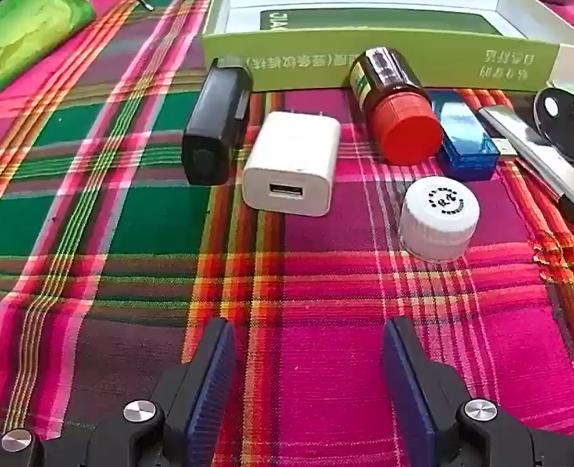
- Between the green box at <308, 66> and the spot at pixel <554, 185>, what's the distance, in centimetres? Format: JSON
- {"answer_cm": 13.2}
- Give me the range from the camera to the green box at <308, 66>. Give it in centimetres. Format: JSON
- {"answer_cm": 20.8}
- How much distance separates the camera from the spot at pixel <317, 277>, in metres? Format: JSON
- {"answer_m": 0.142}
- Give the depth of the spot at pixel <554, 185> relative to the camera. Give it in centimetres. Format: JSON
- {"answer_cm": 15.6}
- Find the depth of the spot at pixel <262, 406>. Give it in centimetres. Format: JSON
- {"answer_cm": 11.3}
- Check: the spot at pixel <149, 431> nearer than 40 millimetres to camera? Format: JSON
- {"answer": false}
